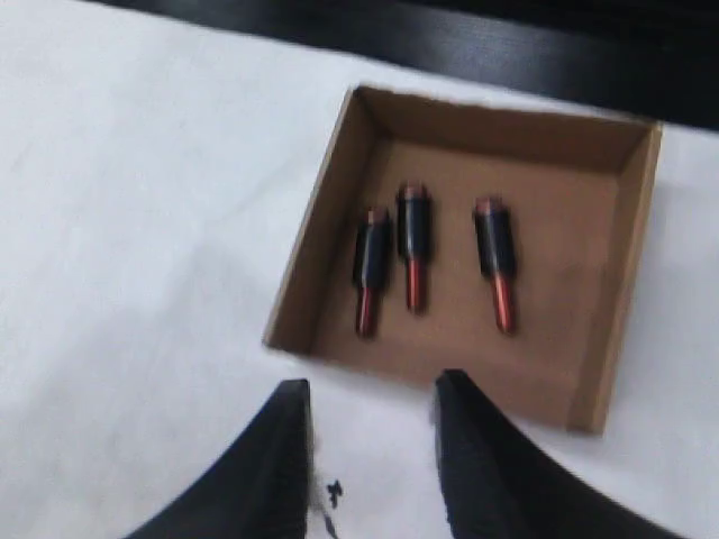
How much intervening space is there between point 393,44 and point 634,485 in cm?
26.6

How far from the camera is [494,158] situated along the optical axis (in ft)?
0.996

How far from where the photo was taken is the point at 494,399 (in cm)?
27.6

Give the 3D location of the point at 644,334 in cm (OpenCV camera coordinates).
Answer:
(13.7, 4.3, 27.1)

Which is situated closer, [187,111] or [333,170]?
[333,170]

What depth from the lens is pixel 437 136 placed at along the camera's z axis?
0.994 feet

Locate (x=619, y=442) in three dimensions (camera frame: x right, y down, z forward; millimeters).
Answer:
(121, 93, 262)

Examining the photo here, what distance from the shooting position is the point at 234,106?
1.123ft

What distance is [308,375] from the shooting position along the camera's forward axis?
0.974 feet

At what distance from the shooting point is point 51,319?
334 millimetres

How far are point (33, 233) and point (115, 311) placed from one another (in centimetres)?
8.0

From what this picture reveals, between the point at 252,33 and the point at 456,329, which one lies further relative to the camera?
the point at 252,33

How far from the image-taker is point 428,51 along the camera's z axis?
0.326 meters

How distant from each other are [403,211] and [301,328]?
8.2 centimetres

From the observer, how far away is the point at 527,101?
307mm

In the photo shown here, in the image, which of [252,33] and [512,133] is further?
[252,33]

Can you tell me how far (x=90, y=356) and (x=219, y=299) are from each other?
0.276 feet

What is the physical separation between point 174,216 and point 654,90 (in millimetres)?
280

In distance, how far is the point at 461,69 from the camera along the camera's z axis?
1.049 ft

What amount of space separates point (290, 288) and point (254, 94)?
0.140m

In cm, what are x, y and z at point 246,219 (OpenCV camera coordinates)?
(-6.9, -1.5, 32.4)
